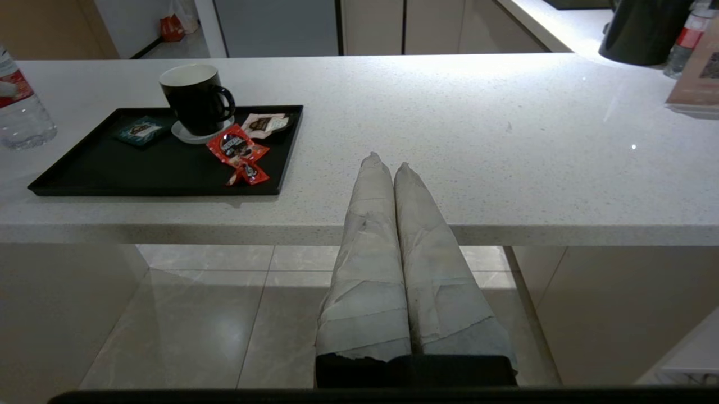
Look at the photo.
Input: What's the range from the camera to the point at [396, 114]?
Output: I'd estimate 66 cm.
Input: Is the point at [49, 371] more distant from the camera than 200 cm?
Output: No.
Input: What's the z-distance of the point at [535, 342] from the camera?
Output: It's about 123 cm away.
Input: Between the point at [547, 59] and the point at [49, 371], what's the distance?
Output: It comes to 160 cm.
